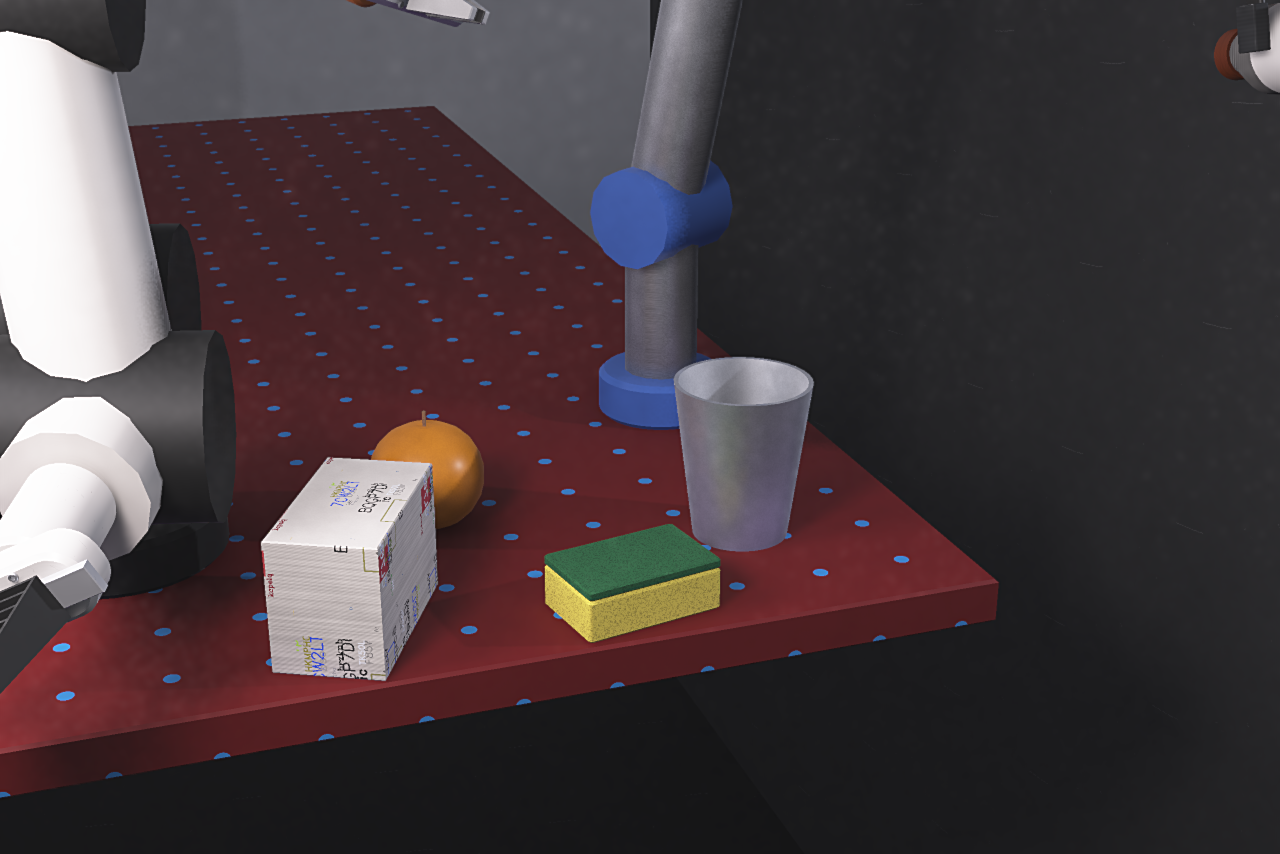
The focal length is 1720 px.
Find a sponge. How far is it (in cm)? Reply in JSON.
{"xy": [632, 582], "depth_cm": 99.8}
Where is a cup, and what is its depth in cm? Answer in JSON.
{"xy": [741, 447], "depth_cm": 107.3}
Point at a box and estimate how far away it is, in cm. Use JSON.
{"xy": [350, 568], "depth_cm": 93.4}
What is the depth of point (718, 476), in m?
1.09
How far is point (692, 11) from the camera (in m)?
1.18
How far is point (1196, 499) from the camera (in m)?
1.41
